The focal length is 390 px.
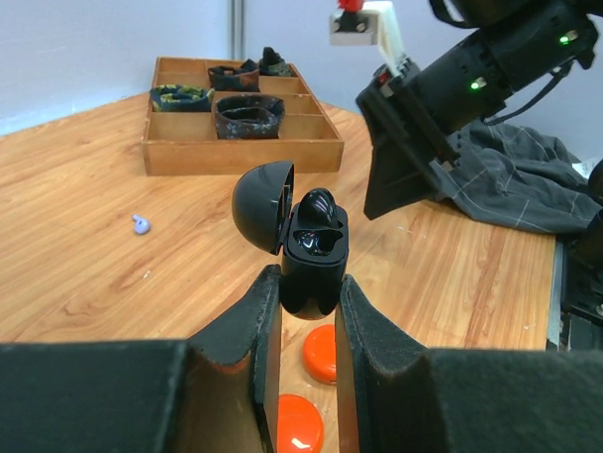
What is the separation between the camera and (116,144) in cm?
55.7

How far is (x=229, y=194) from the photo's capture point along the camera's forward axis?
0.488m

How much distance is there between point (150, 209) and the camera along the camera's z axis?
1.467 ft

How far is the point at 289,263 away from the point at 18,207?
439 mm

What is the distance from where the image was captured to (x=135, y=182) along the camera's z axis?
0.486 m

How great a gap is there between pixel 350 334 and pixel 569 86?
736mm

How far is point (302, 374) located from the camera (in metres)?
0.304

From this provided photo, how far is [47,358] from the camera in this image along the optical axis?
0.035 metres

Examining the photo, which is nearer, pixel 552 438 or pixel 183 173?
pixel 552 438

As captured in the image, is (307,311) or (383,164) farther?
(383,164)

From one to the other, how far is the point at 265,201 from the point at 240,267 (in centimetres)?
28.8

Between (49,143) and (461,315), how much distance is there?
569mm

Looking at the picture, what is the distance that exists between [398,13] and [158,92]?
1.481 ft

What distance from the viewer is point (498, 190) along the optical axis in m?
0.508

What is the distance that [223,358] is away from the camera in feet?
0.225

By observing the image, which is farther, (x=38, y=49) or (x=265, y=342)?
(x=38, y=49)

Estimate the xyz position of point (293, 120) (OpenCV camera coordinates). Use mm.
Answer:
(-12, -161, 589)

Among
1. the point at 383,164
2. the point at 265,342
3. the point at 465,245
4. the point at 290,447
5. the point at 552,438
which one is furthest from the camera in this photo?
the point at 465,245

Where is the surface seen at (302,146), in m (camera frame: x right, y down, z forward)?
(0.002, -0.108, 0.522)

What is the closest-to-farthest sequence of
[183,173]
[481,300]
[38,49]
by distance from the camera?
[481,300] < [183,173] < [38,49]

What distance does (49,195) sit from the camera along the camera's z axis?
449 millimetres

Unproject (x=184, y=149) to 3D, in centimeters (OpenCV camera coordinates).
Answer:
(-14.6, -9.7, 48.9)

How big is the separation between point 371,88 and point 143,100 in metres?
0.538
